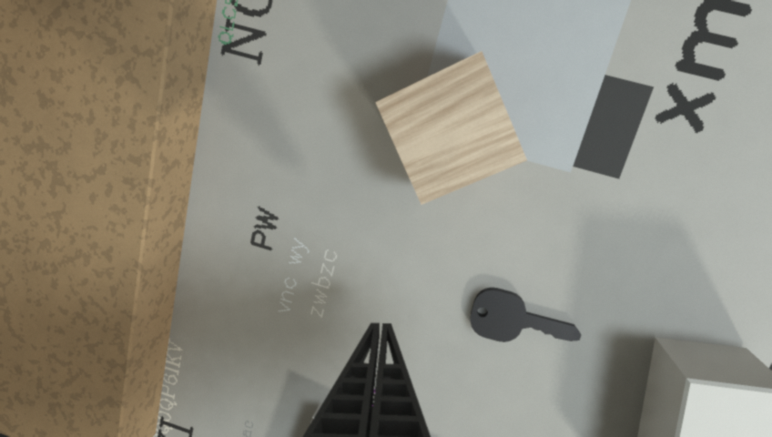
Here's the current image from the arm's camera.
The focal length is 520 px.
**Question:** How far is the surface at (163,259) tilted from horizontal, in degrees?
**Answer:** 90

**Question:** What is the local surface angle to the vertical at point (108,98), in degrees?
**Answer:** 90

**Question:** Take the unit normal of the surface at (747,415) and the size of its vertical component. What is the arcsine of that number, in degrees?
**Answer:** 90

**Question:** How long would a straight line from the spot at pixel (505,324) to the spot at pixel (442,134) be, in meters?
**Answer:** 0.082

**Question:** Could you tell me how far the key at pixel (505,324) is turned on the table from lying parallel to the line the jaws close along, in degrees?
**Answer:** 12

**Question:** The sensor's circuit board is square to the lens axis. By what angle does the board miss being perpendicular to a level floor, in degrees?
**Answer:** 74

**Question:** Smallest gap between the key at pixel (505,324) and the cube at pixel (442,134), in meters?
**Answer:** 0.044

